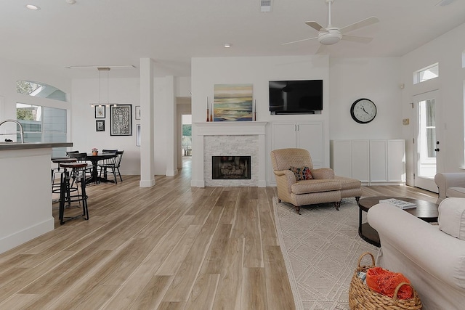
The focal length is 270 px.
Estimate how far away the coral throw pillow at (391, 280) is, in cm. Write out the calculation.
Opposite edges: (366, 276), (413, 290)
Physical span ≈ 26.2 cm
Span in pixels = √((413 − 366)² + (290 − 276)²) = 49 px
Depth = focal length × physical span ÷ span in pixels = 270 × 26.2 ÷ 49 = 144.4 cm
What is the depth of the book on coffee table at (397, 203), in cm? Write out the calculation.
Opposite edges: (381, 199), (414, 208)
Physical span ≈ 36.7 cm
Span in pixels = √((414 − 381)² + (208 − 199)²) = 34 px
Depth = focal length × physical span ÷ span in pixels = 270 × 36.7 ÷ 34 = 291.4 cm
